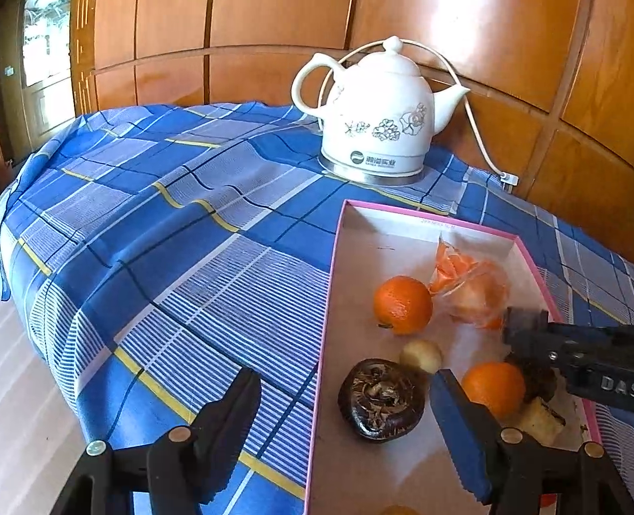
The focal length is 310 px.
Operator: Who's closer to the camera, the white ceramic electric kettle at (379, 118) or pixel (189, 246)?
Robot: pixel (189, 246)
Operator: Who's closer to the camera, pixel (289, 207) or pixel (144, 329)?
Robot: pixel (144, 329)
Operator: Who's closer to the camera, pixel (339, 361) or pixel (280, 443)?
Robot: pixel (280, 443)
